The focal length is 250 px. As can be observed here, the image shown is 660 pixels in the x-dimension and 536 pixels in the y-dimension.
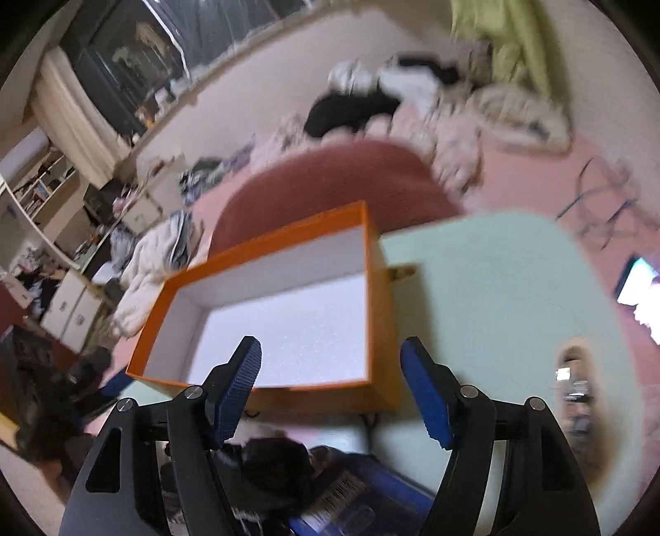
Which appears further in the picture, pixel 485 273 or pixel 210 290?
pixel 210 290

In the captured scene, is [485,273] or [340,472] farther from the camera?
[485,273]

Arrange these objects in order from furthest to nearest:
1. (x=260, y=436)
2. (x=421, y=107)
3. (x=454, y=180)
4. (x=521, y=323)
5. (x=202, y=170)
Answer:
(x=202, y=170)
(x=421, y=107)
(x=454, y=180)
(x=260, y=436)
(x=521, y=323)

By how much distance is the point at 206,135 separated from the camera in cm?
121.7

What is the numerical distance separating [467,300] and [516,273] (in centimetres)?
4.8

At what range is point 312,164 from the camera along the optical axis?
0.28m

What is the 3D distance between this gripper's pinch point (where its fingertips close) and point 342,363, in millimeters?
54

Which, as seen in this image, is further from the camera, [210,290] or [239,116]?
[239,116]

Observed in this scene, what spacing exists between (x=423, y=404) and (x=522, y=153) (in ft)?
2.16

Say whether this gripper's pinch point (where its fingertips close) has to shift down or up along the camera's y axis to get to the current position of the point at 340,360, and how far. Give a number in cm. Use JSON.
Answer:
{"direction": "down", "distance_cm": 2.5}

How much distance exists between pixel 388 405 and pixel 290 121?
3.891 ft

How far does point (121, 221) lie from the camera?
129.5cm

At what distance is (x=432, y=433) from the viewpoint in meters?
0.07

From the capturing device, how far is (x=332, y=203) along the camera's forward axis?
0.867 ft

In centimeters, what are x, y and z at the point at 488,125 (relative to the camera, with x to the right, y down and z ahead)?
(44.1, -41.8, 50.4)

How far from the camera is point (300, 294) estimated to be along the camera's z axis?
23.9cm

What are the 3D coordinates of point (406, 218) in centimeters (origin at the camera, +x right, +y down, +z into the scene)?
(7.9, -5.9, 24.5)

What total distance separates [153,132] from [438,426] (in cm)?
190.2

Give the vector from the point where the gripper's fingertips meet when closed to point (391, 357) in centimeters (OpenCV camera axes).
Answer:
(3.6, 1.1, 1.4)

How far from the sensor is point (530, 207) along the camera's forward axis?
1.126ft

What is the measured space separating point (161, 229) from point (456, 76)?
1334 millimetres

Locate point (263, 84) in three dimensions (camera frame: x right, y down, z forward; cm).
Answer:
(-32.9, -97.9, 98.5)

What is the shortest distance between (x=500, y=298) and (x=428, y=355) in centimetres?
10.4

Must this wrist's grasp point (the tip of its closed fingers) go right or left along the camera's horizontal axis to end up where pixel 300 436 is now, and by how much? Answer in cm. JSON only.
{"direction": "left", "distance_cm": 2.1}

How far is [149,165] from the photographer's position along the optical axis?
3.884 feet

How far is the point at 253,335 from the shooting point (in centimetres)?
23.2

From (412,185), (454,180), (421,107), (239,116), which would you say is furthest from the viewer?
(239,116)
